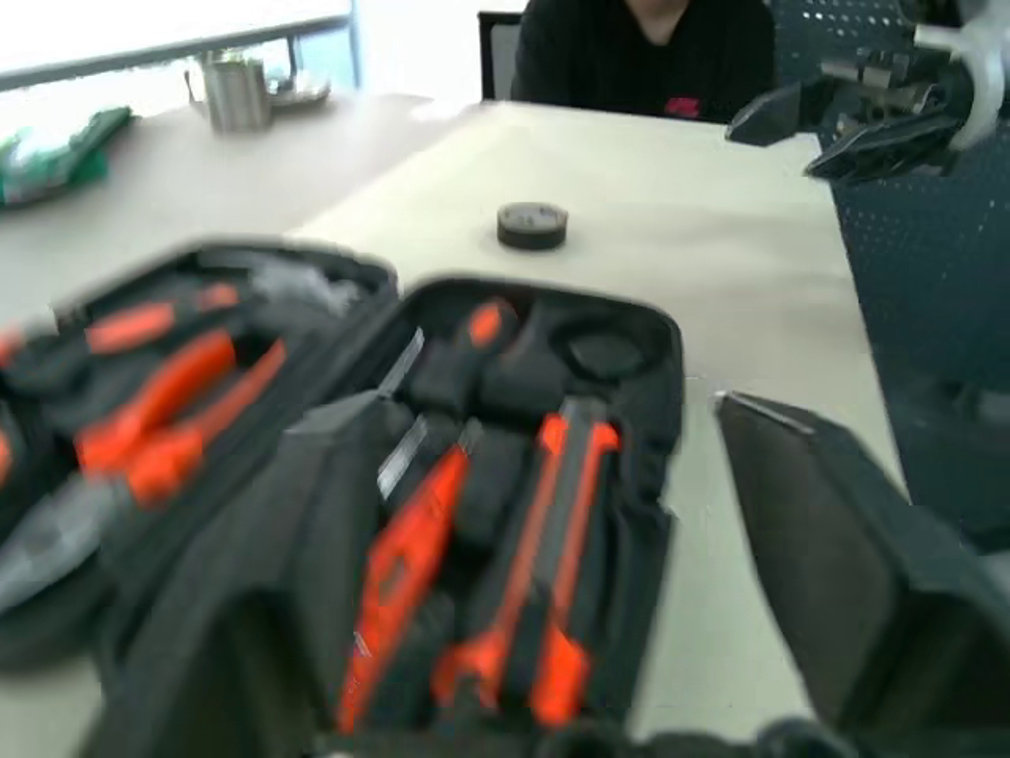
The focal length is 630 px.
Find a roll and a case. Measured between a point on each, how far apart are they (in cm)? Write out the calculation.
Roll: at (531, 226), depth ≈ 43.6 cm
Case: at (475, 472), depth ≈ 22.1 cm
Gap across the image ≈ 14.5 cm
Depth gap = 43.6 − 22.1 = 21.5 cm
Total distance = √(gap across the image² + depth gap²) = √(14.5² + 21.5²) = 25.9 cm
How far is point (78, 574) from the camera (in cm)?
18.3
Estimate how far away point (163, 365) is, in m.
0.264
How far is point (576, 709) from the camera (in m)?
0.158
